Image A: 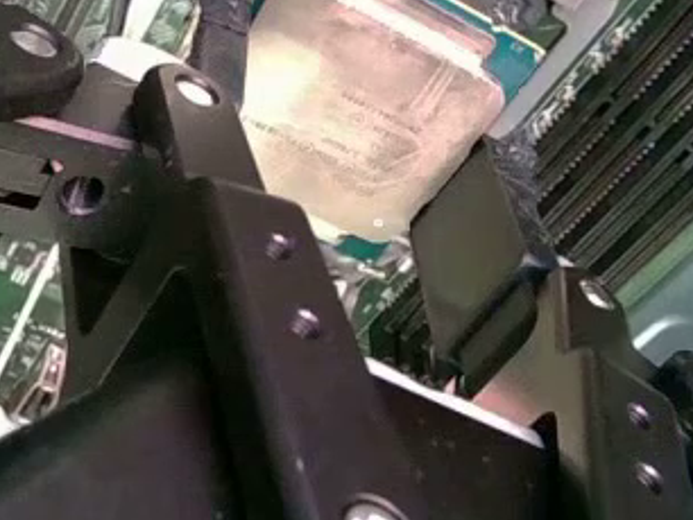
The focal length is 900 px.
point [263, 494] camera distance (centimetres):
6.5
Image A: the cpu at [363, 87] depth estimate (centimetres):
14.1
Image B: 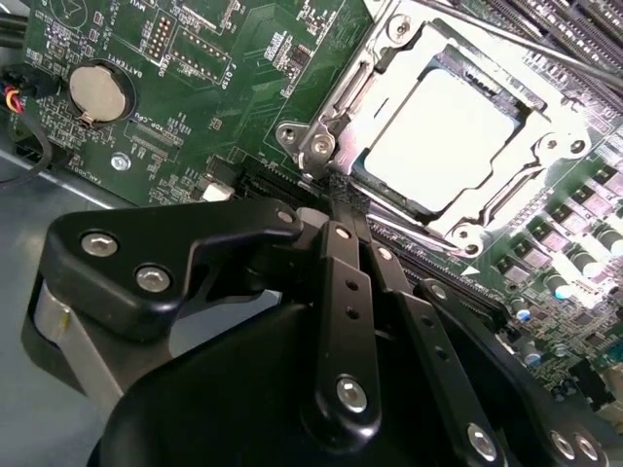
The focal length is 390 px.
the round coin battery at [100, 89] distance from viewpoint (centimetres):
13.6
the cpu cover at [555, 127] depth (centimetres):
13.7
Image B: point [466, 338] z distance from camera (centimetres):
10.2
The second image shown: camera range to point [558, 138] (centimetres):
13.7
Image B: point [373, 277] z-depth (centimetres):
11.1
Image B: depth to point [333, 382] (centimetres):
6.3
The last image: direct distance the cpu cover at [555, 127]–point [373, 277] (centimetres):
9.0
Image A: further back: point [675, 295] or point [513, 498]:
point [675, 295]
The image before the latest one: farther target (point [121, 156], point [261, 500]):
point [121, 156]
